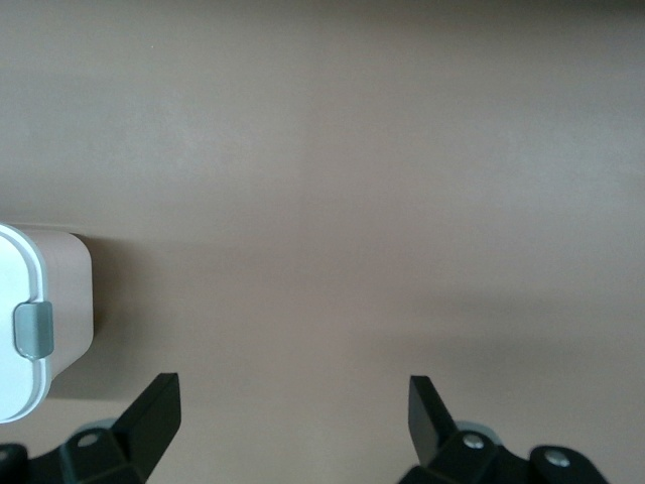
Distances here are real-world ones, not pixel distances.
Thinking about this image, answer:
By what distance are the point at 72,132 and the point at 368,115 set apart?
431 millimetres

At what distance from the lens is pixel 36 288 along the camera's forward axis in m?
0.431

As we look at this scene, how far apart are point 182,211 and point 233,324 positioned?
0.185 meters

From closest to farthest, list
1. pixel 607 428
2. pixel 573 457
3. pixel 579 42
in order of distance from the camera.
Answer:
pixel 573 457 → pixel 579 42 → pixel 607 428

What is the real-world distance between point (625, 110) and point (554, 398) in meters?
0.437

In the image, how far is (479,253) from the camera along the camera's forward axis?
22.57 inches

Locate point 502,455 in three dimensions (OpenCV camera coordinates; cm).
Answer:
(4.8, 5.7, 10.4)

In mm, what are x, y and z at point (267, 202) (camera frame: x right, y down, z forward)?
(-84, -60, 570)

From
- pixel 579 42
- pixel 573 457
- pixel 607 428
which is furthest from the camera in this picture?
pixel 607 428

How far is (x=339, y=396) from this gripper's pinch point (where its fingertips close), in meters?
0.474

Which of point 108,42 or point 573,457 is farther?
point 108,42

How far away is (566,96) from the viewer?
0.546 m

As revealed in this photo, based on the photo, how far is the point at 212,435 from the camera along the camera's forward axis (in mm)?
612

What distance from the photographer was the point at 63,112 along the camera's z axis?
1.835 feet

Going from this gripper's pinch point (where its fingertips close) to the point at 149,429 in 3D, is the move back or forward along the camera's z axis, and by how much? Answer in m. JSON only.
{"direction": "back", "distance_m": 0.040}

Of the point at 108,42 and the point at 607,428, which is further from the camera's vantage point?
the point at 607,428

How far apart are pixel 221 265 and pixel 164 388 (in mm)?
447

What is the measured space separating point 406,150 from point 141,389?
1.786 ft

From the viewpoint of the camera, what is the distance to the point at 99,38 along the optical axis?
547mm

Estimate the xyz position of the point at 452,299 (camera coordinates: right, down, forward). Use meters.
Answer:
(0.190, 0.084, 0.582)

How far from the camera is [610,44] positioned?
53.8cm

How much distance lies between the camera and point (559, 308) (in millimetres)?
580

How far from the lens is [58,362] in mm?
480

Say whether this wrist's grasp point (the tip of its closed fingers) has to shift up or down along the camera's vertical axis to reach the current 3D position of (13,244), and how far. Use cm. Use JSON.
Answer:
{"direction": "up", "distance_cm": 5.9}

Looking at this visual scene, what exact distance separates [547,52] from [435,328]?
1.387 feet

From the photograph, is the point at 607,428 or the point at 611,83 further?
the point at 607,428

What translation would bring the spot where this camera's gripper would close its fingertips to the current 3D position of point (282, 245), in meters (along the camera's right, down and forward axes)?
(-0.052, -0.057, 0.413)
